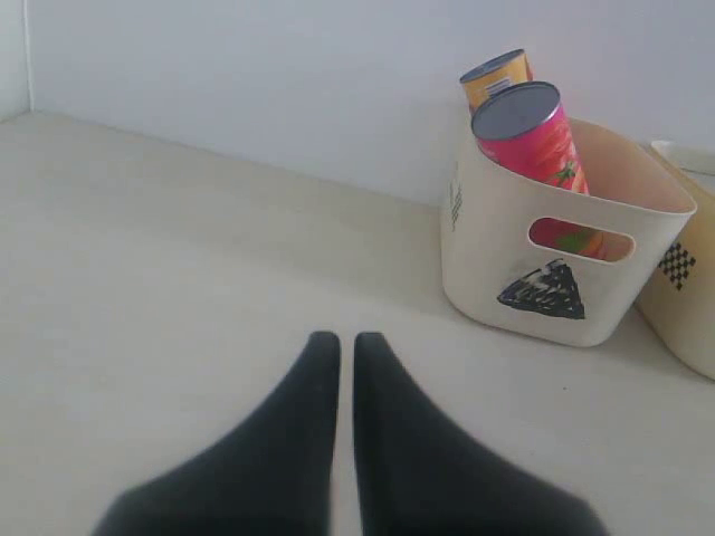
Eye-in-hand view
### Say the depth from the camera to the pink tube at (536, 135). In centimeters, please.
37.5 centimeters, roughly.

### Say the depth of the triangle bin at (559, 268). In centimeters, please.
40.8 centimeters, roughly.

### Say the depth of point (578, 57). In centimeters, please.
55.4 centimeters, roughly.

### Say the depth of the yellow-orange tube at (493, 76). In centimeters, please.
44.3 centimeters, roughly.

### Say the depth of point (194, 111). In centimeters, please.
64.3 centimeters, roughly.

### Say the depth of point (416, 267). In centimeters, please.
53.8 centimeters, roughly.

